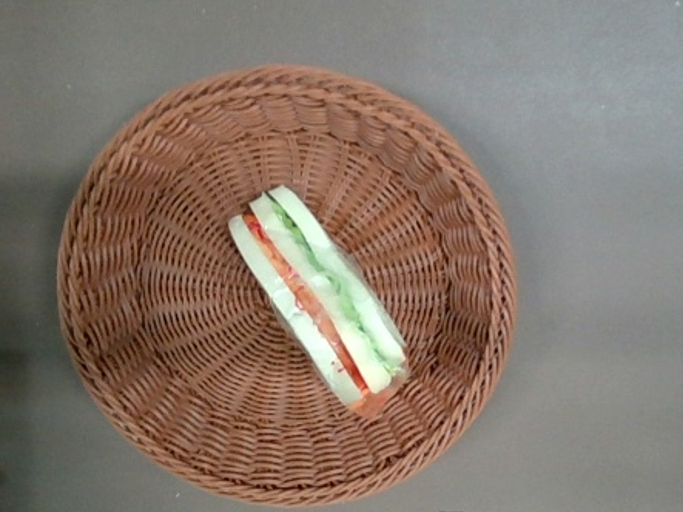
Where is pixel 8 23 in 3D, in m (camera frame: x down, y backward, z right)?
(-0.149, -0.397, -0.215)

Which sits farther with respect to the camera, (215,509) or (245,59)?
(215,509)

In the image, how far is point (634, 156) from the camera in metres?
0.410

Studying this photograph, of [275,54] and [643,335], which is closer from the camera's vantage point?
[275,54]

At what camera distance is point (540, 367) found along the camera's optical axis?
0.446 metres

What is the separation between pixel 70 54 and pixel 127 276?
150 millimetres

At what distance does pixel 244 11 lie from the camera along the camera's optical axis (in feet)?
1.290

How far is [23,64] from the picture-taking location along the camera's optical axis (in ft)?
1.319

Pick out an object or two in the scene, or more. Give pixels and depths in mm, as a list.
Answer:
- sandwich [316,298]: 343 mm
- round reddish-brown basket [147,377]: 422 mm

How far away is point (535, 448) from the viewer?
1.513 feet

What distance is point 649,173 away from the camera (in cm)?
41.3

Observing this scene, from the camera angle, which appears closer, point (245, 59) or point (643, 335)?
point (245, 59)

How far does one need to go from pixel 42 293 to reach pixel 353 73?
27.3 cm

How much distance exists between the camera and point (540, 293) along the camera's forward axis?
0.433 metres

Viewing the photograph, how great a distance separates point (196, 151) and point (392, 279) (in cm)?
15.6

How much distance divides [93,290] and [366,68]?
0.231 metres

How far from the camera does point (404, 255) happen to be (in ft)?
1.349

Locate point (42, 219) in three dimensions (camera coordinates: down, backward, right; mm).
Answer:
(-25, -425, -211)
